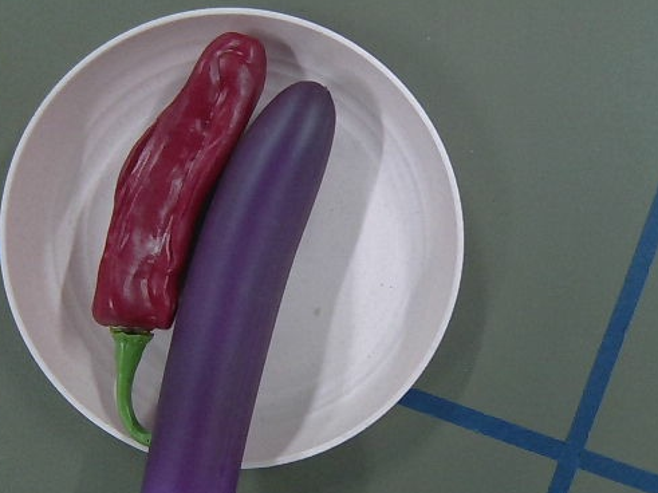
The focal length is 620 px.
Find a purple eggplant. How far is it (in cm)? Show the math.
Position in the image: (260, 208)
Endpoints: (172, 332), (266, 356)
Size in the image = √((266 - 172)² + (356 - 332)²) = 97 px
Real size ≈ 3.9 cm
Distance from the camera = focal length · real size / size in the image = 620 · 3.9 / 97 = 24.9 cm
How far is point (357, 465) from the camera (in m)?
0.299
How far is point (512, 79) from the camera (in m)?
0.298
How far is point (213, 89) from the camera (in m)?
0.259
